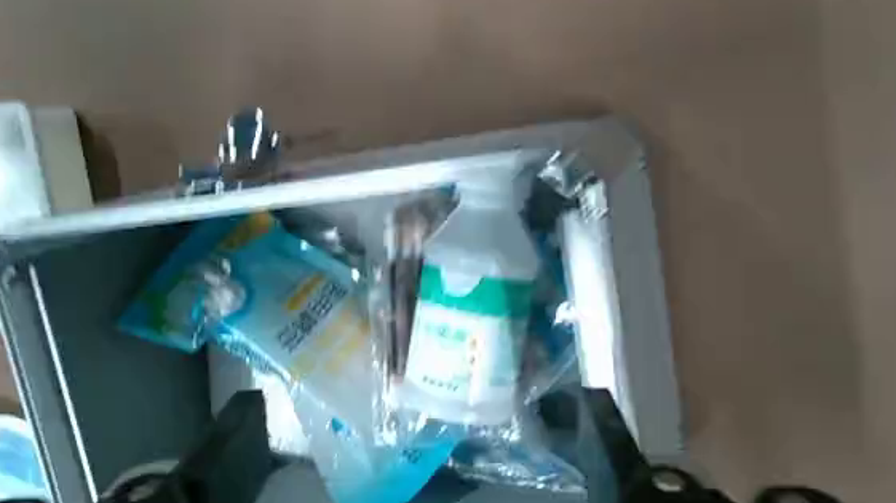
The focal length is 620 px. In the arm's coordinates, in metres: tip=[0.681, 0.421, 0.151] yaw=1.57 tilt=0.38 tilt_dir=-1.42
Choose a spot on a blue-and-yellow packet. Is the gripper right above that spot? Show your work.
Blue-and-yellow packet: at (275, 307)
Where the gripper would land: (516, 300)
Error right in the image ≈ -0.123 m
Error up in the image ≈ -0.025 m
Image right, in the arm's axes = (cos(yaw), sin(yaw)) = (cos(1.57), sin(1.57)) = (0.001, 1.000)
Image up, in the arm's axes = (-sin(yaw), cos(yaw)) = (-1.000, 0.001)
Move = error right × image right + error up × image up = -0.123 × (0.001, 1.000) + (-0.025) × (-1.000, 0.001) = (0.025, -0.123) m
New position = tip + move = (0.681, 0.421) + (0.025, -0.123) = (0.706, 0.298) m
Distance to move = √(0.025² + (-0.123)²) = 0.126 m
Lined up (within 0.02 m)? 0.126 ≥ 0.02, so no
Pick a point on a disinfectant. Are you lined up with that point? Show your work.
Disinfectant: at (467, 323)
Where the gripper would land: (516, 300)
Error right in the image ≈ -0.016 m
Error up in the image ≈ -0.007 m
Image right, in the arm's axes = (cos(yaw), sin(yaw)) = (cos(1.57), sin(1.57)) = (0.001, 1.000)
Image up, in the arm's axes = (-sin(yaw), cos(yaw)) = (-1.000, 0.001)
Move = error right × image right + error up × image up = -0.016 × (0.001, 1.000) + (-0.007) × (-1.000, 0.001) = (0.007, -0.016) m
New position = tip + move = (0.681, 0.421) + (0.007, -0.016) = (0.688, 0.405) m
Distance to move = √(0.007² + (-0.016)²) = 0.017 m
Lined up (within 0.02 m)? 0.017 < 0.02, so yes
